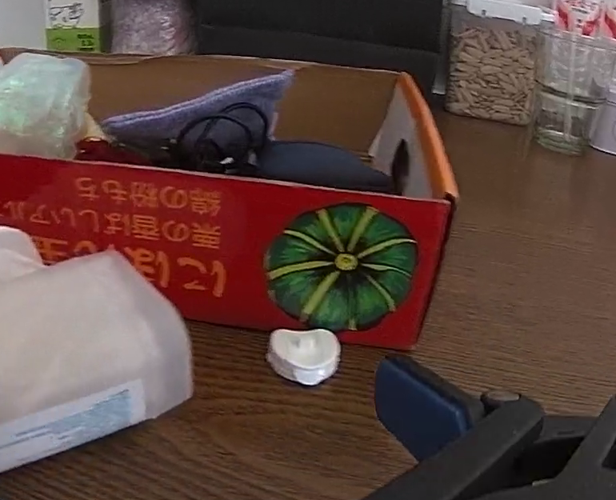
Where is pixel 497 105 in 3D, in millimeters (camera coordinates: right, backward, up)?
(203, -592, 146)

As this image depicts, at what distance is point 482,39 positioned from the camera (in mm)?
562

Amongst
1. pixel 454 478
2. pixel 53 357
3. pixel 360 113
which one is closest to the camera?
pixel 454 478

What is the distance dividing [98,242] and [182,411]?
0.263 ft

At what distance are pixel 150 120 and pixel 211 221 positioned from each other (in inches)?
3.09

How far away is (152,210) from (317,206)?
0.210ft

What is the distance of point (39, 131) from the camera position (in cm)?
26.5

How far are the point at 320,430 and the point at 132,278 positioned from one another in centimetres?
8.6

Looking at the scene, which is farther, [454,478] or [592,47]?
[592,47]

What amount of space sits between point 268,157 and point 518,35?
1.255ft

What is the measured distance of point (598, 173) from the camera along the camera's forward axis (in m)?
0.500

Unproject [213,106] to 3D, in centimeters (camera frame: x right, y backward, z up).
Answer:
(-4.5, -28.1, 7.0)

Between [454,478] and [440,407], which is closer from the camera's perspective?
[454,478]

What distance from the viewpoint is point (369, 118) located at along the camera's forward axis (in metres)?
0.428

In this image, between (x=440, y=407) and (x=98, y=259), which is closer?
(x=440, y=407)

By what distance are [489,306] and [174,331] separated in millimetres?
172

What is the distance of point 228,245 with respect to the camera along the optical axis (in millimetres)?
232

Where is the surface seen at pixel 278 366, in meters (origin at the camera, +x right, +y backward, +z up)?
(-0.011, -0.229, -0.045)

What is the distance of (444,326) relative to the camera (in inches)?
10.75

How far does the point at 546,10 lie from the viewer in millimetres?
563

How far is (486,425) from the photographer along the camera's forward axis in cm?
8.6

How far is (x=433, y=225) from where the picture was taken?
0.221 m

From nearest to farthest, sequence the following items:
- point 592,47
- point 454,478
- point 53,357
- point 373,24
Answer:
1. point 454,478
2. point 53,357
3. point 592,47
4. point 373,24
